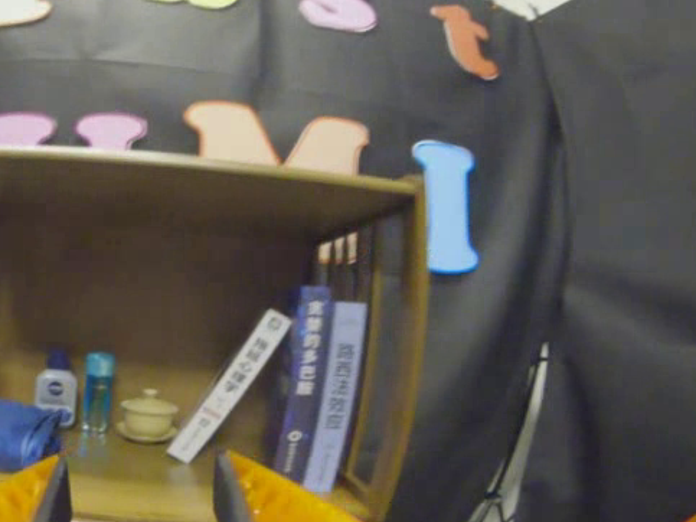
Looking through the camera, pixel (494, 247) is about 104 cm away.
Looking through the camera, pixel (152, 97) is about 77 cm away.
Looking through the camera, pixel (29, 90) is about 68 cm away.
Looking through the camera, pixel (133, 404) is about 58 cm away.
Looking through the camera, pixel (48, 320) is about 62 cm away.
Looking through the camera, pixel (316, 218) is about 61 cm away.
